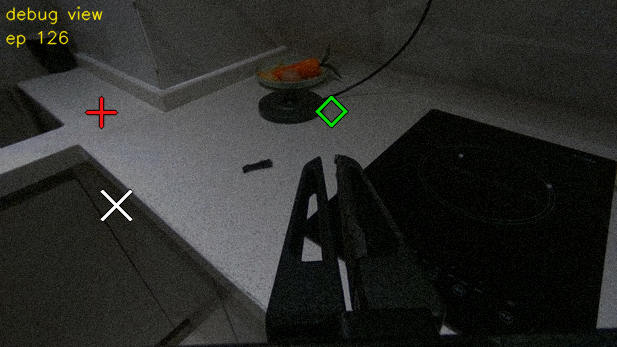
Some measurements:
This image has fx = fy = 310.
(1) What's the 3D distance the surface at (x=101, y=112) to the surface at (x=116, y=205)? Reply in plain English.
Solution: Straight-line distance, the surface at (x=101, y=112) to the surface at (x=116, y=205): 21.3 cm.
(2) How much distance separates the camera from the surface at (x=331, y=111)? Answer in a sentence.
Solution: Seen from the camera, the surface at (x=331, y=111) lies at a depth of 66.4 cm.
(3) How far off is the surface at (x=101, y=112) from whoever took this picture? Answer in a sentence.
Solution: Relative to the camera, the surface at (x=101, y=112) sits at a depth of 69.4 cm.
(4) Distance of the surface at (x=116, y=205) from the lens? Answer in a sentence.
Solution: The estimated depth of the surface at (x=116, y=205) from the camera is 71.6 cm.
